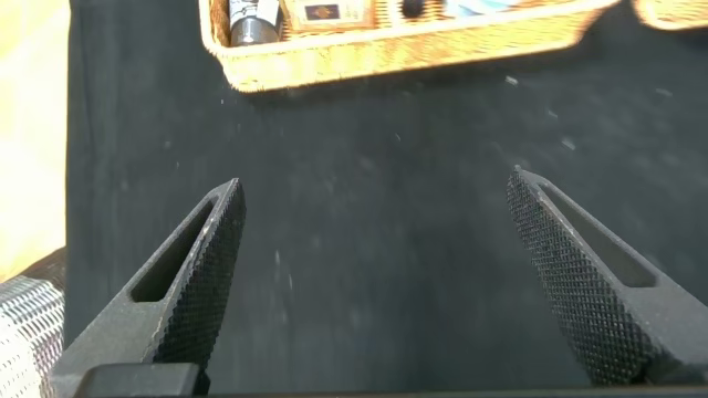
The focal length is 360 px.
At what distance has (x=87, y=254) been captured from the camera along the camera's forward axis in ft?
1.17

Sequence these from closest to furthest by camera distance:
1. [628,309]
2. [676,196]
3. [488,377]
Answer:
[628,309], [488,377], [676,196]

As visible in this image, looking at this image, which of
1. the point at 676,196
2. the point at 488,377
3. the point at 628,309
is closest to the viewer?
the point at 628,309

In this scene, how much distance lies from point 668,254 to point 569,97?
184mm

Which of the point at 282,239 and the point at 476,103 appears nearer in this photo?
the point at 282,239

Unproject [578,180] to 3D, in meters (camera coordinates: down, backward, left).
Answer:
(-0.017, -0.364, -0.237)

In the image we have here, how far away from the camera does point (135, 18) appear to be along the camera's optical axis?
420mm

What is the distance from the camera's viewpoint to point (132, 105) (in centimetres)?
39.4

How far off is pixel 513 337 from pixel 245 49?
14.42 inches

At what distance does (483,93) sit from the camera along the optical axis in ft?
1.28

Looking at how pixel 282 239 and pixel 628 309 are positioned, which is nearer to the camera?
pixel 628 309

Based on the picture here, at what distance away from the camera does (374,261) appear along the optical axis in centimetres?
34.9

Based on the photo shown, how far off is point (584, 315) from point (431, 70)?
0.36 m

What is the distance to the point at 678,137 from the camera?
371 millimetres

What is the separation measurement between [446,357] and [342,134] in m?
0.24

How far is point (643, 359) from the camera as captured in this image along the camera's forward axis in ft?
0.21

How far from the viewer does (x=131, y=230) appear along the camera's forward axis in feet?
1.18

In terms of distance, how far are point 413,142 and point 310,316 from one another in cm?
20.5

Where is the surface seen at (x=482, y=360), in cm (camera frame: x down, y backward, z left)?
(15.0, -32.6, -12.5)

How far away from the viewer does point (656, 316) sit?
0.07 meters

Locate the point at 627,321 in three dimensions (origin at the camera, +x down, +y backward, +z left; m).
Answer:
(0.024, -0.069, -0.055)

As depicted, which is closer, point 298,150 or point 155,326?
point 155,326

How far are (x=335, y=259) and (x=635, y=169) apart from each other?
1.055 feet
